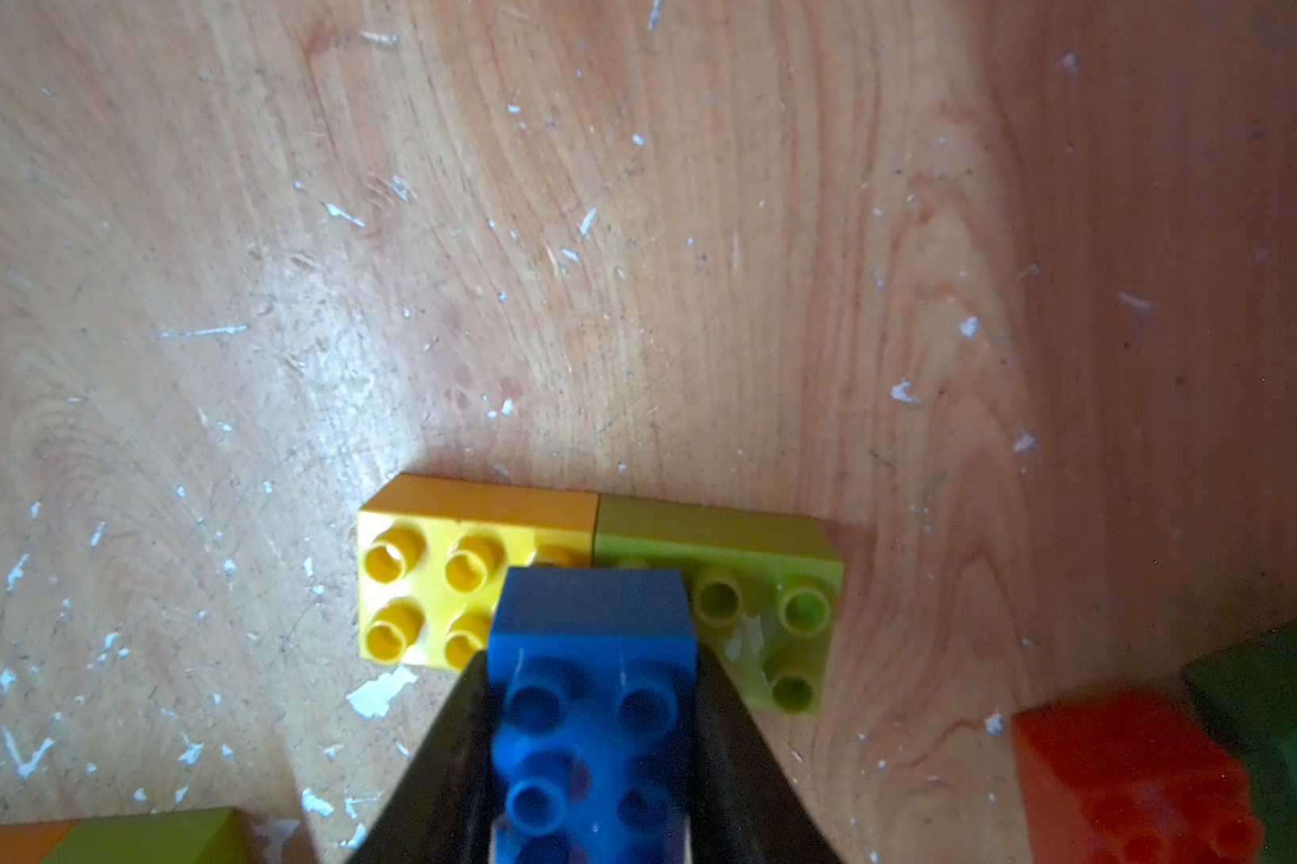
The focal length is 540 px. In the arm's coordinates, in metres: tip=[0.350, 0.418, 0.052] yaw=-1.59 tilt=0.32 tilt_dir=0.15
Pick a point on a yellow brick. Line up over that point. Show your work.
Yellow brick: pixel (425, 578)
Where the gripper would land: (598, 683)
Offset right in the image ≈ -0.036 m
Offset up in the image ≈ 0.009 m
Image right, in the arm's axes = (cos(yaw), sin(yaw)) = (cos(-1.59), sin(-1.59)) = (-0.019, -1.000)
Image up, in the arm's axes = (-sin(yaw), cos(yaw)) = (1.000, -0.019)
Move = offset right × image right + offset up × image up = -0.036 × (-0.019, -1.000) + 0.009 × (1.000, -0.019) = (0.010, 0.036) m
New position = tip + move = (0.350, 0.418) + (0.010, 0.036) = (0.360, 0.454) m
Distance to move = √(0.010² + 0.036²) = 0.037 m
Already lined up (within 0.02 m)? 0.037 ≥ 0.02, so no
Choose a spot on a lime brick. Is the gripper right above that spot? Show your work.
Lime brick: pixel (755, 570)
Where the gripper would land: (598, 683)
Offset right in the image ≈ 0.030 m
Offset up in the image ≈ 0.014 m
Image right, in the arm's axes = (cos(yaw), sin(yaw)) = (cos(-1.59), sin(-1.59)) = (-0.019, -1.000)
Image up, in the arm's axes = (-sin(yaw), cos(yaw)) = (1.000, -0.019)
Move = offset right × image right + offset up × image up = 0.030 × (-0.019, -1.000) + 0.014 × (1.000, -0.019) = (0.013, -0.030) m
New position = tip + move = (0.350, 0.418) + (0.013, -0.030) = (0.363, 0.388) m
Distance to move = √(0.013² + (-0.030)²) = 0.033 m
Lined up (within 0.02 m)? 0.033 ≥ 0.02, so no
